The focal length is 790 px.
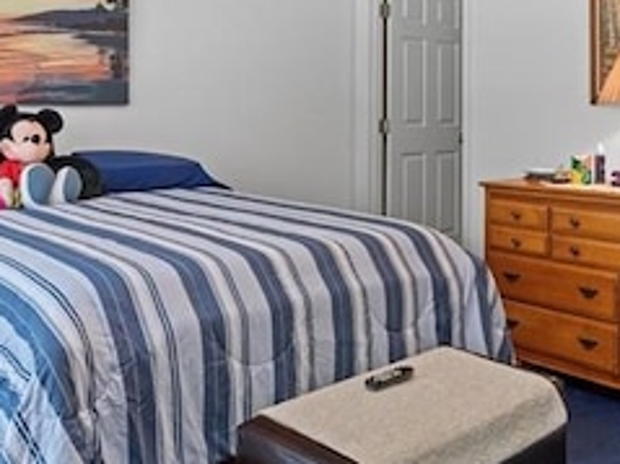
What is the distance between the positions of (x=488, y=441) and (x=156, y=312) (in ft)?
2.84

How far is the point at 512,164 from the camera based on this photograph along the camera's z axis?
417 centimetres

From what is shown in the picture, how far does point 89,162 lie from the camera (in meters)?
3.65

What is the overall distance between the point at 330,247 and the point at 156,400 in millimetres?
671

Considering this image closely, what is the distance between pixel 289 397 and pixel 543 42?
254 centimetres

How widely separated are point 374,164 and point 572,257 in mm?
2099

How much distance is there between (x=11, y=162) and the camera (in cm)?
349

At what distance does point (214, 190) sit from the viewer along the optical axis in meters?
3.80

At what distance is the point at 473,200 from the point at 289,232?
2.09m

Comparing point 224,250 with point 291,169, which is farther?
point 291,169

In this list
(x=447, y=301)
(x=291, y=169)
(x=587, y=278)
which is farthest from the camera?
(x=291, y=169)

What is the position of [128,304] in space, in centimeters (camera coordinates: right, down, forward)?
(-43, 16, 201)

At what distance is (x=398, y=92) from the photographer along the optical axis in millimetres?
5255

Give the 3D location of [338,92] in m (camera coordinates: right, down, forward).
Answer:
(0.20, -0.93, 5.13)

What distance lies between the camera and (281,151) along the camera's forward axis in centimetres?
493

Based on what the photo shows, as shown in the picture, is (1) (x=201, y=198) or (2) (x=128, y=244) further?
(1) (x=201, y=198)

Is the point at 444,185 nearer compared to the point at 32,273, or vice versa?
the point at 32,273

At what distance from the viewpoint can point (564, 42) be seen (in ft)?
12.5

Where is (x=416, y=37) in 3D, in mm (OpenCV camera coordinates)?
(745, -1355, 5299)

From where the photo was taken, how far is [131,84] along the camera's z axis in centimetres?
424

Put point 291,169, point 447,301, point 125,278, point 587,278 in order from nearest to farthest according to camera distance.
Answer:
point 125,278 < point 447,301 < point 587,278 < point 291,169

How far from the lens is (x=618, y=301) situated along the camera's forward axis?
315 centimetres

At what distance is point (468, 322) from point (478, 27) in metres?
2.18
